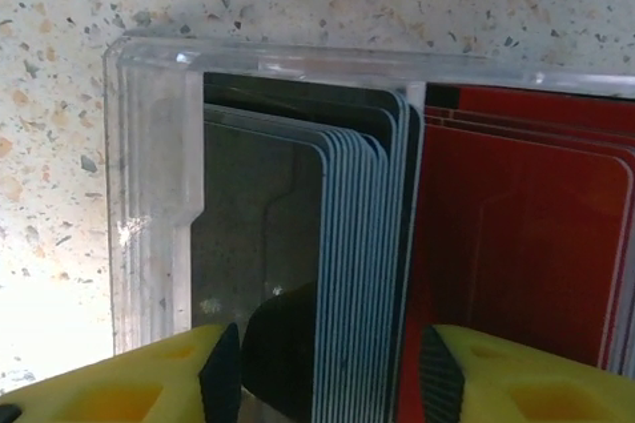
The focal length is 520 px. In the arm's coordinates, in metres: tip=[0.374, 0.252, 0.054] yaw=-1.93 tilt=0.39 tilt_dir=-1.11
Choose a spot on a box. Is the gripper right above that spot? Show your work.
Box: pixel (149, 193)
Going straight down, the gripper lands at: (330, 350)
Error right in the picture ≈ -0.031 m
Error up in the picture ≈ 0.021 m
Picture right, in the arm's axes = (cos(yaw), sin(yaw)) = (cos(-1.93), sin(-1.93)) = (-0.352, -0.936)
Picture up, in the arm's axes = (-sin(yaw), cos(yaw)) = (0.936, -0.352)
Move = error right * picture right + error up * picture up = -0.031 * (-0.352, -0.936) + 0.021 * (0.936, -0.352) = (0.031, 0.022) m
Goal = tip + move = (0.374, 0.252) + (0.031, 0.022) = (0.405, 0.274) m
Distance to move = sqrt(0.031^2 + 0.022^2) = 0.038 m
Lined up (within 0.02 m)? 0.038 >= 0.02, so no
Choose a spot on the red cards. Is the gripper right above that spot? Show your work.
Red cards: pixel (521, 233)
Going straight down, the gripper lands at: (330, 350)
Error right in the picture ≈ 0.027 m
Error up in the picture ≈ 0.024 m
Picture right, in the arm's axes = (cos(yaw), sin(yaw)) = (cos(-1.93), sin(-1.93)) = (-0.352, -0.936)
Picture up, in the arm's axes = (-sin(yaw), cos(yaw)) = (0.936, -0.352)
Move = error right * picture right + error up * picture up = 0.027 * (-0.352, -0.936) + 0.024 * (0.936, -0.352) = (0.013, -0.034) m
Goal = tip + move = (0.374, 0.252) + (0.013, -0.034) = (0.387, 0.218) m
Distance to move = sqrt(0.013^2 + (-0.034)^2) = 0.036 m
Lined up (within 0.02 m)? 0.036 >= 0.02, so no
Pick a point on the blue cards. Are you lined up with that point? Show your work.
Blue cards: pixel (361, 273)
Going straight down, the gripper lands at: (330, 350)
Error right in the picture ≈ 0.002 m
Error up in the picture ≈ 0.019 m
Picture right, in the arm's axes = (cos(yaw), sin(yaw)) = (cos(-1.93), sin(-1.93)) = (-0.352, -0.936)
Picture up, in the arm's axes = (-sin(yaw), cos(yaw)) = (0.936, -0.352)
Move = error right * picture right + error up * picture up = 0.002 * (-0.352, -0.936) + 0.019 * (0.936, -0.352) = (0.017, -0.009) m
Goal = tip + move = (0.374, 0.252) + (0.017, -0.009) = (0.391, 0.243) m
Distance to move = sqrt(0.017^2 + (-0.009)^2) = 0.019 m
Lined up (within 0.02 m)? 0.019 < 0.02, so yes
